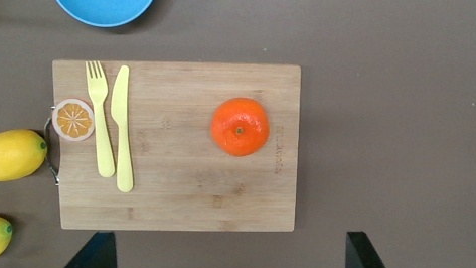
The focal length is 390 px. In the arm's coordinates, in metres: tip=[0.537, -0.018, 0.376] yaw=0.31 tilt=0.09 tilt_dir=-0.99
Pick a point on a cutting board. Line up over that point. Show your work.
Cutting board: at (191, 186)
Spot straight below the gripper: (243, 93)
Gap right in the image ≈ -0.074 m
Gap up in the image ≈ -0.131 m
Image right, in the arm's axes = (cos(yaw), sin(yaw)) = (cos(0.31), sin(0.31)) = (0.952, 0.305)
Image up, in the arm's axes = (-sin(yaw), cos(yaw)) = (-0.305, 0.952)
Move = gap right * image right + gap up * image up = -0.074 * (0.952, 0.305) + (-0.131) * (-0.305, 0.952) = (-0.030, -0.147) m
New position = tip + move = (0.537, -0.018) + (-0.030, -0.147) = (0.507, -0.165) m
Distance to move = sqrt((-0.030)^2 + (-0.147)^2) = 0.150 m
Lined up before the move (within 0.02 m)? 0.150 >= 0.02, so no
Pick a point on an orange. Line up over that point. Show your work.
Orange: at (239, 123)
Spot straight below the gripper: (243, 93)
Gap right in the image ≈ -0.004 m
Gap up in the image ≈ -0.027 m
Image right, in the arm's axes = (cos(yaw), sin(yaw)) = (cos(0.31), sin(0.31)) = (0.952, 0.305)
Image up, in the arm's axes = (-sin(yaw), cos(yaw)) = (-0.305, 0.952)
Move = gap right * image right + gap up * image up = -0.004 * (0.952, 0.305) + (-0.027) * (-0.305, 0.952) = (0.004, -0.027) m
New position = tip + move = (0.537, -0.018) + (0.004, -0.027) = (0.541, -0.045) m
Distance to move = sqrt(0.004^2 + (-0.027)^2) = 0.027 m
Lined up before the move (within 0.02 m)? 0.027 >= 0.02, so no
